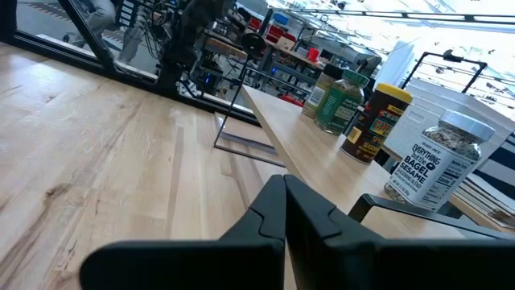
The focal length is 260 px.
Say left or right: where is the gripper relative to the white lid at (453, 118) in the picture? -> left
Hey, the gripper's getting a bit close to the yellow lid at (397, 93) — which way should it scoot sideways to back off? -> left
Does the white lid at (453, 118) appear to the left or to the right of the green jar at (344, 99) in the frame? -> right
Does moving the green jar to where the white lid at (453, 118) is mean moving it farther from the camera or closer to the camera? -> closer
